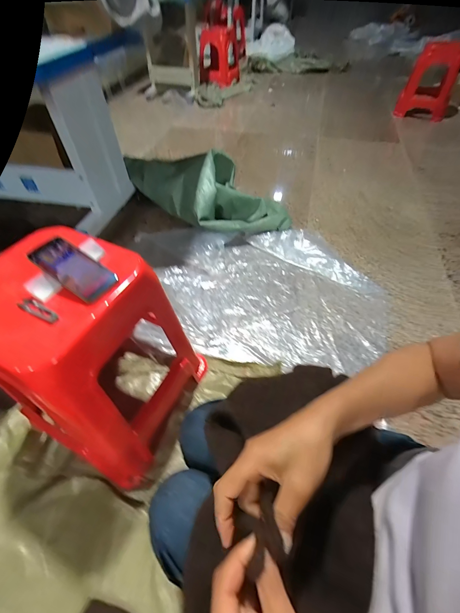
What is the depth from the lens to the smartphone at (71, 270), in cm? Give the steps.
Edges: (27, 283), (117, 282)
Physical size across the line of sight ~ 16.6 cm
Size in pixels = sqrt((117 - 27)**2 + (283 - 282)**2) = 90 px
Focal length ~ 280 px
Distance from the camera = focal length * physical size / size in pixels = 280 * 16.6 / 90 = 51.6 cm
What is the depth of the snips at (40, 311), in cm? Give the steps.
Edges: (22, 301), (58, 320)
Physical size across the line of sight ~ 7.2 cm
Size in pixels = sqrt((58 - 22)**2 + (320 - 301)**2) = 41 px
Distance from the camera = focal length * physical size / size in pixels = 280 * 7.2 / 41 = 49.2 cm
